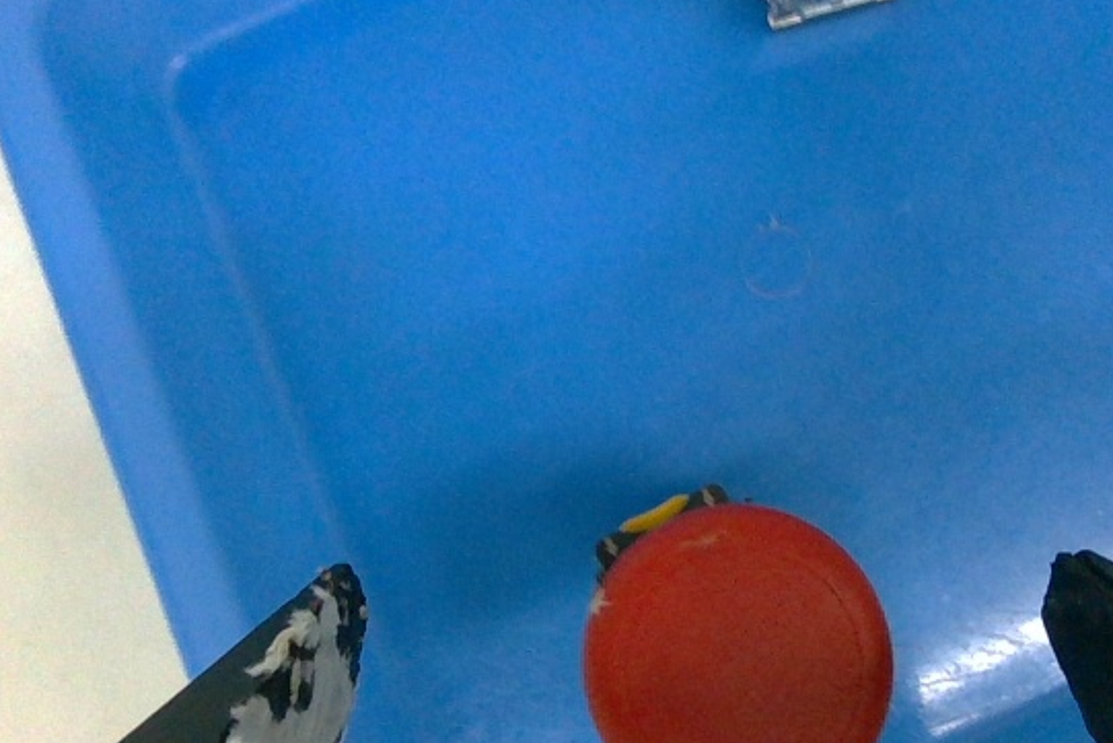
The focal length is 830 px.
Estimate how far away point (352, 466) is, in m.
0.182
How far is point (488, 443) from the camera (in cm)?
18.2
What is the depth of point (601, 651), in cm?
10.1
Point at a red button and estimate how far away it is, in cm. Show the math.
Position in the image: (739, 665)
Opposite edges: (584, 636), (891, 680)
Apparent span = √((891 − 584)² + (680 − 636)²) = 310 px
Actual span ≈ 3.8 cm
Depth = focal length × actual span ÷ apparent span = 830 × 3.8 ÷ 310 = 10.2 cm
